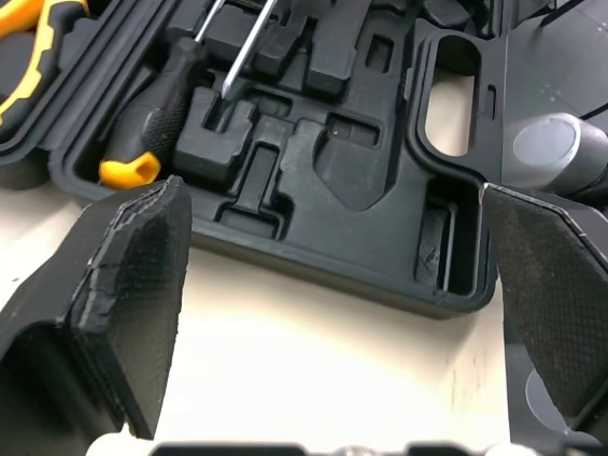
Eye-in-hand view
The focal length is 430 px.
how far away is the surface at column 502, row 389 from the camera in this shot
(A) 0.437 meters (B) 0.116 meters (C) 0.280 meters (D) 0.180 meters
(D) 0.180 meters
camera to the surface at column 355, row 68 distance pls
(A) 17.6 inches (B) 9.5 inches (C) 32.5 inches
(B) 9.5 inches
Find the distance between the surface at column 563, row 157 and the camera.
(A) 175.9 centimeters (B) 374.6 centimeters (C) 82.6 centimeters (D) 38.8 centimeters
(D) 38.8 centimeters
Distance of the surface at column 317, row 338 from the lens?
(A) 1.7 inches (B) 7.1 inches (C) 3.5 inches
(B) 7.1 inches
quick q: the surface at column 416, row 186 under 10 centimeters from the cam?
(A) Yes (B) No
(B) No
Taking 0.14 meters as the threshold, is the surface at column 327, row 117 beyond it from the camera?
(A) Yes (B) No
(A) Yes
